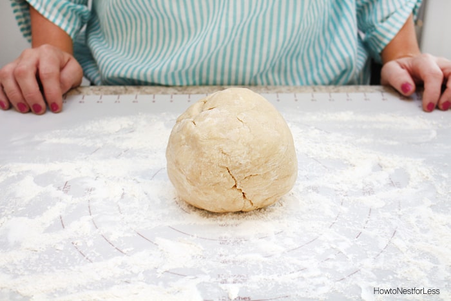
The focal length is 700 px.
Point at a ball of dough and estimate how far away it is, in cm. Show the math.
Pixel: (232, 153)
Edge pixels: (166, 155), (295, 152)
Apparent size = √((295 − 166)² + (155 − 152)²) = 129 px
Physical size ≈ 13.5 cm
Distance from the camera = focal length × physical size / apparent size = 700 × 13.5 / 129 = 73.3 cm
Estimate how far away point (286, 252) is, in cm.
71.5
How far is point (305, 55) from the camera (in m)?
1.049
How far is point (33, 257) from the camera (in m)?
0.711
